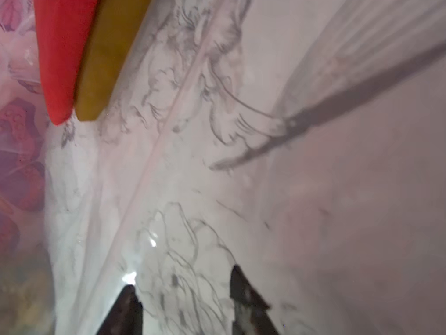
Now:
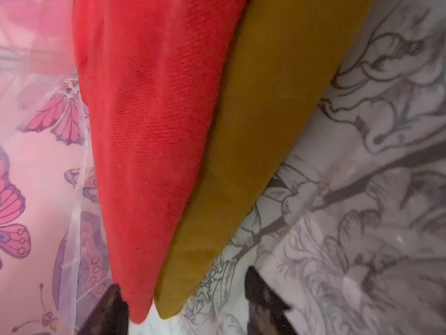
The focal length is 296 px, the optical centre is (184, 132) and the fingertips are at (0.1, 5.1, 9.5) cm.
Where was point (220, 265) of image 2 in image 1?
[128, 71]
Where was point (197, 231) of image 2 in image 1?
[111, 23]
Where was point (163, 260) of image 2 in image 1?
[80, 57]
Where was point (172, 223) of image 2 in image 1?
[90, 11]
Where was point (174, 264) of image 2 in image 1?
[89, 61]
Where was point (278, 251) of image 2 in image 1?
[164, 38]
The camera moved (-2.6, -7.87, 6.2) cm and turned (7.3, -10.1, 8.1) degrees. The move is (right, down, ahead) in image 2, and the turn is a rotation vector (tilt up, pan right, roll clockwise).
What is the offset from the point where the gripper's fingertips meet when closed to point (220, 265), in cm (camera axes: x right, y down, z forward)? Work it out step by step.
Match in image 1: (128, 71)
Lens distortion: small, but non-square pixels can throw off triangulation
Depth by eye ~ 17.0 cm
Right of the camera ~ 2.0 cm
Down from the camera ~ 7.1 cm
Offset = (right, down, depth) - fingertips = (2.0, 7.1, 17.0) - (0.1, 5.1, 9.5) = (1.9, 2.0, 7.5) cm
Between the fingers? no
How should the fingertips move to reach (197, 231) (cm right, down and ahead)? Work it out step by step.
Match in image 1: (111, 23)
Lens distortion: small, but non-square pixels can throw off triangulation
Depth by eye ~ 13.8 cm
Right of the camera ~ 0.6 cm
Down from the camera ~ 4.3 cm
Offset = (right, down, depth) - fingertips = (0.6, 4.3, 13.8) - (0.1, 5.1, 9.5) = (0.5, -0.8, 4.3) cm
Between the fingers? no
